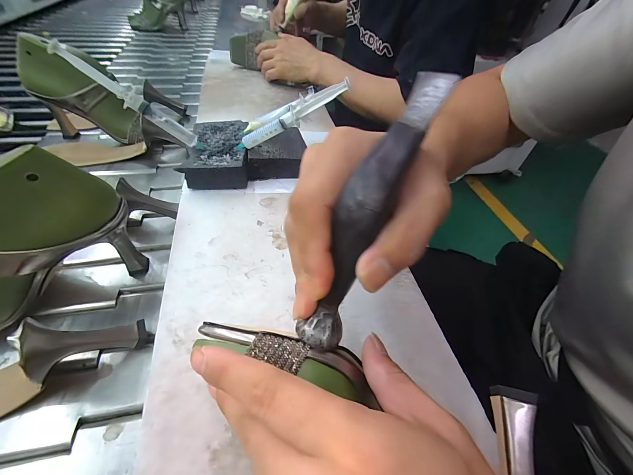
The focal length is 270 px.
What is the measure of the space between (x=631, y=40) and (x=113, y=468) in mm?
509

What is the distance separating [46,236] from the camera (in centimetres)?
24.3

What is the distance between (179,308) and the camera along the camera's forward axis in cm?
25.0

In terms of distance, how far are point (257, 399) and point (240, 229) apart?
23.0 centimetres

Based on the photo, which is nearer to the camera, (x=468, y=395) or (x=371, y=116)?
(x=468, y=395)

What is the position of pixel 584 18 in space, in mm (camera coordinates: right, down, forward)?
(234, -191, 239)

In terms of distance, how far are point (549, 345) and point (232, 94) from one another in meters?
0.687

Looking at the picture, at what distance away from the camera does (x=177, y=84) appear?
0.740 metres

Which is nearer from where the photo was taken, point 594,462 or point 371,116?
point 594,462

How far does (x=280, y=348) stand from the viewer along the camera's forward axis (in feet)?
0.525

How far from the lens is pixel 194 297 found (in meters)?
0.257

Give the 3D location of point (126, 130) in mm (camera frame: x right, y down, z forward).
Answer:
(-351, -197, 504)

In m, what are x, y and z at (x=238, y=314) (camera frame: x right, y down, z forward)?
(-0.072, 0.070, 0.250)

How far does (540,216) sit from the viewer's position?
139.4 cm

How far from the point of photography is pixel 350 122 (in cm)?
55.0

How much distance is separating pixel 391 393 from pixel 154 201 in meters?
0.364

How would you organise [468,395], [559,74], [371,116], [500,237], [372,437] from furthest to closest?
[500,237] > [371,116] > [559,74] > [468,395] > [372,437]

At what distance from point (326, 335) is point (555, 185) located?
1.663 metres

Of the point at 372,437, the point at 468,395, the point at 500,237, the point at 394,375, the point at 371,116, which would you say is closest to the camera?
the point at 372,437

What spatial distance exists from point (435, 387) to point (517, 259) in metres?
0.350

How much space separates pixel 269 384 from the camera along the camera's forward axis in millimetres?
116

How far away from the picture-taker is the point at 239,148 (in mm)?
377

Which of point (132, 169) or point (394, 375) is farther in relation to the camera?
point (132, 169)
